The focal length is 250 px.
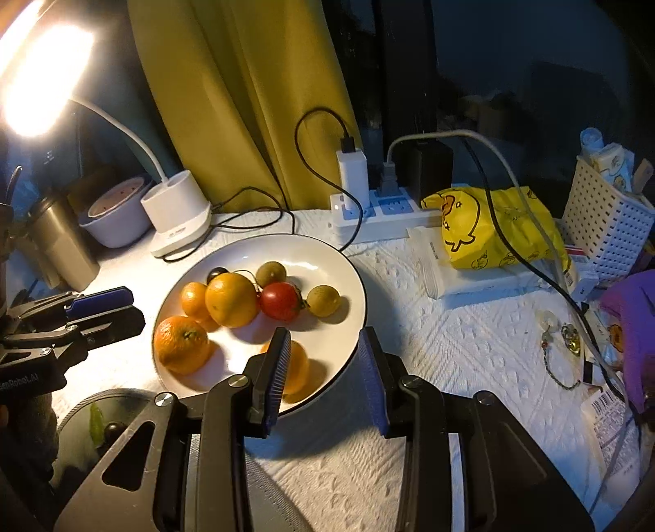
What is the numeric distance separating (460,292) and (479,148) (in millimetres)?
262

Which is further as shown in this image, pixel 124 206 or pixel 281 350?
pixel 124 206

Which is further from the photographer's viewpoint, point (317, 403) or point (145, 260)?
point (145, 260)

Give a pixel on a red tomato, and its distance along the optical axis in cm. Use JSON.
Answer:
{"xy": [279, 302], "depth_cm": 18.2}

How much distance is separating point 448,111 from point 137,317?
45.6 cm

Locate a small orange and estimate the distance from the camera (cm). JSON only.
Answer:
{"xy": [297, 368], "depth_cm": 14.1}

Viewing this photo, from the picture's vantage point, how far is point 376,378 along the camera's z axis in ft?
0.27

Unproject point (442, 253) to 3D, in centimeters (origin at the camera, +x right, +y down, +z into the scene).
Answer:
(10.5, -1.3, 20.8)

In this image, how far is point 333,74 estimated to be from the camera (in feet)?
0.61

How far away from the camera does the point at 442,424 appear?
0.06 metres

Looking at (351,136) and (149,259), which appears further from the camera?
(149,259)

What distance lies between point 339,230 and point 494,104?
1.174 ft

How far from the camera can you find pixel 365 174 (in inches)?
9.47

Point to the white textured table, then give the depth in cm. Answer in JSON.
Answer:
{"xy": [450, 348], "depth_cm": 16.4}

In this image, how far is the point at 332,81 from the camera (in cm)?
19.3

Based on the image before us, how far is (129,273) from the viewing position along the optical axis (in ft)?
0.92

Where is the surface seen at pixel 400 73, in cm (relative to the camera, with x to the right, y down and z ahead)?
(9.0, -23.1, 22.5)

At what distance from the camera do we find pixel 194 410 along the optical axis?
0.220 feet

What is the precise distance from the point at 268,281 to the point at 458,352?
0.525 ft

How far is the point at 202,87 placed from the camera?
204 mm
